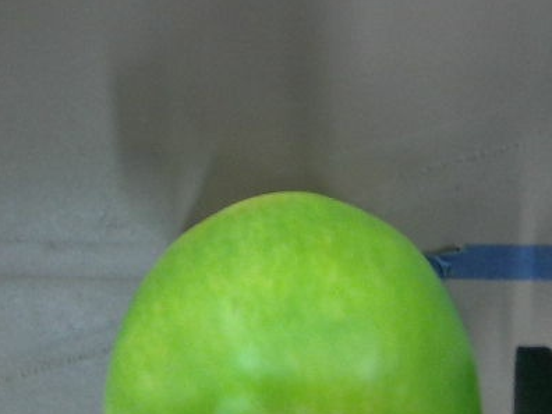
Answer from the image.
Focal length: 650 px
Query: How far are the tips of the gripper jaws from the green apple @ (292, 336)? I need it in mm. Answer in a sentence.
Result: The distance from the fingertips to the green apple @ (292, 336) is 43 millimeters.
